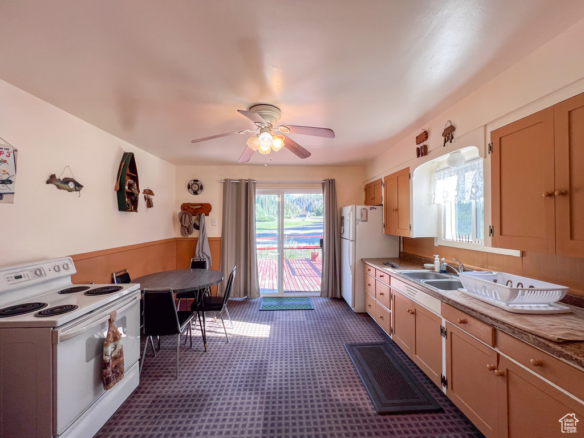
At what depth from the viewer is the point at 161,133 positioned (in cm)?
290

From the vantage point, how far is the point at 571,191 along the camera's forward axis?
1326mm

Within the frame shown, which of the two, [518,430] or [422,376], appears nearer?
[518,430]

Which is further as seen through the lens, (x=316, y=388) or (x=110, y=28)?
(x=316, y=388)

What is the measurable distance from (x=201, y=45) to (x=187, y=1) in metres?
0.29

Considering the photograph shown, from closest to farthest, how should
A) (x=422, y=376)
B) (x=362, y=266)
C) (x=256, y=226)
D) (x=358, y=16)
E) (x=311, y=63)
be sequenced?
(x=358, y=16) < (x=311, y=63) < (x=422, y=376) < (x=362, y=266) < (x=256, y=226)

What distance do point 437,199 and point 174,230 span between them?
4263 mm

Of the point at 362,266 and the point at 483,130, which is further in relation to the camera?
the point at 362,266

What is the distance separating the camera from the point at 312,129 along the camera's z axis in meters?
2.04

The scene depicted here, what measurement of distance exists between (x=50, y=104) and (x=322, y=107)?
2355 millimetres

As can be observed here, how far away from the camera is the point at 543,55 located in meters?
1.49

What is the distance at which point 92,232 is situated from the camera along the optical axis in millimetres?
2602

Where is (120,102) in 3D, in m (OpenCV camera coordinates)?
(-1.48, -1.00, 2.12)

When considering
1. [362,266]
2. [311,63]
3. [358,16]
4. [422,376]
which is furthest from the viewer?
[362,266]

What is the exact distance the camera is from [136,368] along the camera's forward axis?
2.19 m

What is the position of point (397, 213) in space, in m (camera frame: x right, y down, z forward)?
(1.45, -0.07, 3.37)

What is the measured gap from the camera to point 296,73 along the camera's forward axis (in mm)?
1699

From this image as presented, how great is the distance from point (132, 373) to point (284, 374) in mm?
1344

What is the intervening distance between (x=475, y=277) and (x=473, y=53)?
4.90ft

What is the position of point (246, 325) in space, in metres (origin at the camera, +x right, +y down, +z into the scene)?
(-0.64, 1.51, 3.47)

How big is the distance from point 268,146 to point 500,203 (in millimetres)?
1790

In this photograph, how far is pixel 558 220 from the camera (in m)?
1.38

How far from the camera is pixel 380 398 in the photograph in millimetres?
2041
